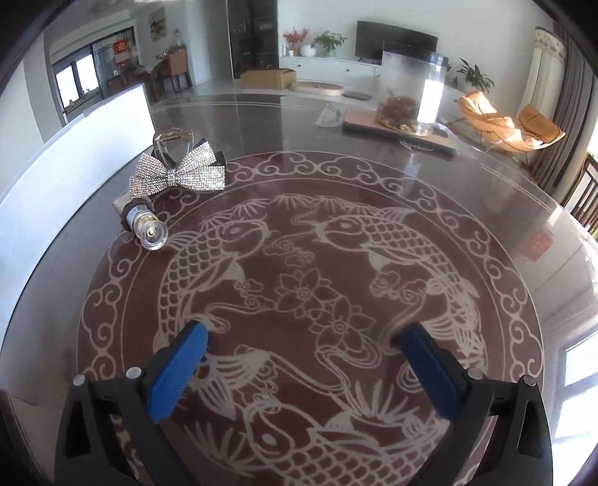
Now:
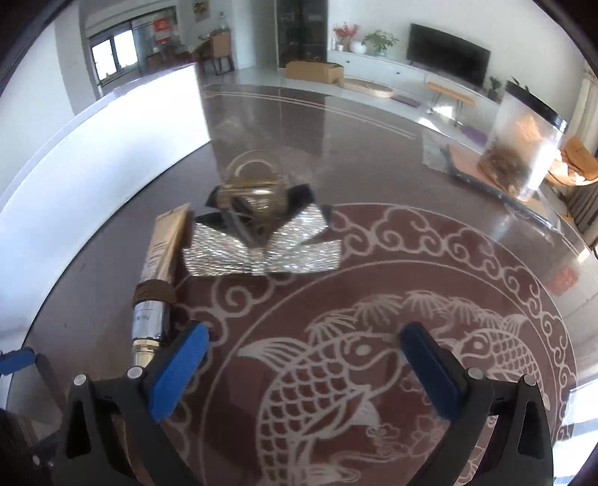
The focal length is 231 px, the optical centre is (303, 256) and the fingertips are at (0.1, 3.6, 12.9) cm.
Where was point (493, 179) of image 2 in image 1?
[385, 124]
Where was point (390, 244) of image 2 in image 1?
[268, 172]
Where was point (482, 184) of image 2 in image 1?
[371, 129]
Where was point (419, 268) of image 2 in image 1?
[289, 182]
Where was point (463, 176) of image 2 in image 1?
[351, 125]
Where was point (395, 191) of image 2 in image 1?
[286, 144]
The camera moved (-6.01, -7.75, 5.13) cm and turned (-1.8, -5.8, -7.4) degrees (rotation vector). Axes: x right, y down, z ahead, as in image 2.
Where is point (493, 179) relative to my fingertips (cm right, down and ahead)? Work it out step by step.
Match in image 1: (385, 124)
Lens distortion: too large to triangulate
Depth by eye ≈ 18.5 cm
Right of the camera ≈ 21.8 cm
Down from the camera ≈ -8.9 cm
Offset = (right, down, depth) − fingertips = (21.8, -8.9, 18.5) − (0.1, 3.6, 12.9) = (21.7, -12.5, 5.6) cm
If I closed now, would that point be between the fingertips? no
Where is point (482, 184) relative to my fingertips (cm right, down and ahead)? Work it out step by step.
Match in image 1: (371, 129)
Lens distortion: too large to triangulate
Depth by eye ≈ 18.3 cm
Right of the camera ≈ 19.3 cm
Down from the camera ≈ -7.7 cm
Offset = (right, down, depth) − fingertips = (19.3, -7.7, 18.3) − (0.1, 3.6, 12.9) = (19.2, -11.3, 5.4) cm
If I closed now, would that point be between the fingertips? no
